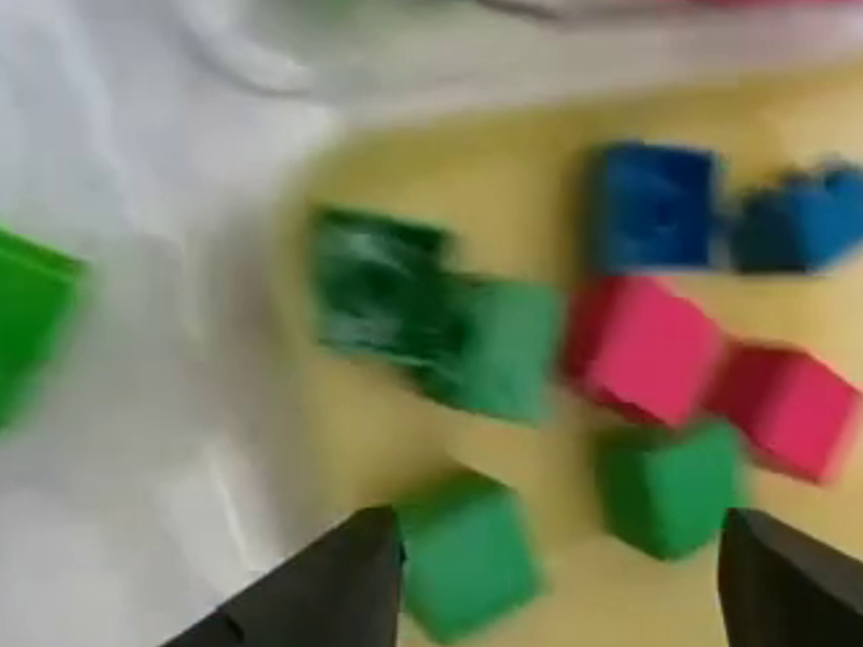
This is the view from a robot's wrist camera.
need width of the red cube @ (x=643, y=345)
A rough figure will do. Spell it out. forty-one millimetres
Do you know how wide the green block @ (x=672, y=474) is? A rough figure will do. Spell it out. forty millimetres
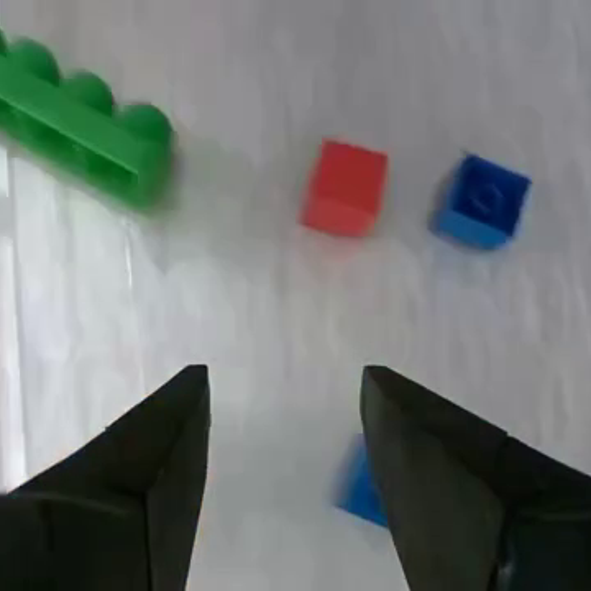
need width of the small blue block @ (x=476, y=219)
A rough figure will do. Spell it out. thirty-two millimetres
